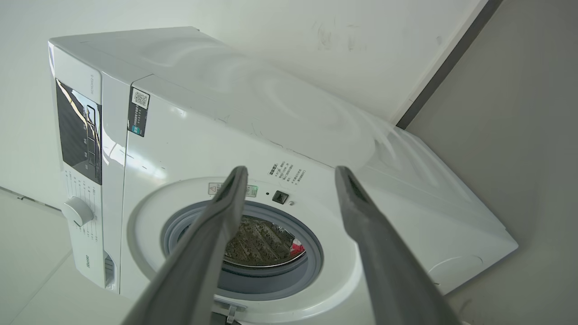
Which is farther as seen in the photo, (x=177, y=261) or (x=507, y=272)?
(x=507, y=272)

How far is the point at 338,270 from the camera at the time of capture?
1.581 ft

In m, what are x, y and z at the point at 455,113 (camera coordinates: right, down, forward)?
(0.540, -0.148, 0.696)

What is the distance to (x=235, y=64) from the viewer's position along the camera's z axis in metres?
0.523

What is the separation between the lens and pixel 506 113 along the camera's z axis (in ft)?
1.770

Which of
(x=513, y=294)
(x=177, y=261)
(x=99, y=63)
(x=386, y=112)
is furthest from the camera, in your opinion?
(x=386, y=112)

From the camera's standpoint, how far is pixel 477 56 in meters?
0.687

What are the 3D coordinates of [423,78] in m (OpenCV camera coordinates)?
(0.503, -0.299, 0.805)

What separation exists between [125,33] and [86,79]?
0.163 meters

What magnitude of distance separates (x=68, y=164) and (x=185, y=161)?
0.732 ft

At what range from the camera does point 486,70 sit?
0.638 meters

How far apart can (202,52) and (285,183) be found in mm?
365

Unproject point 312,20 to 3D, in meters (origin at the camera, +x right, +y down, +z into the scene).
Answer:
(0.085, -0.468, 0.740)

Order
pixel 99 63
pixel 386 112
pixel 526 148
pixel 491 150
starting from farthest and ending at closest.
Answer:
1. pixel 386 112
2. pixel 491 150
3. pixel 526 148
4. pixel 99 63

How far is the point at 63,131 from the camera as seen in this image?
1.078 ft

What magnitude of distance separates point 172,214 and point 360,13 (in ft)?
2.620

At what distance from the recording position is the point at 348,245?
43.4 cm

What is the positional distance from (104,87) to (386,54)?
817mm

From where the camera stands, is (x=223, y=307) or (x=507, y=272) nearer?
(x=507, y=272)

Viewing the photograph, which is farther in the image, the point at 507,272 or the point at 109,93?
the point at 507,272

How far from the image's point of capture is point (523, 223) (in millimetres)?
426

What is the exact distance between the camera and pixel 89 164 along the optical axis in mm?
349

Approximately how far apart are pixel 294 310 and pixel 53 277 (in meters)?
1.244
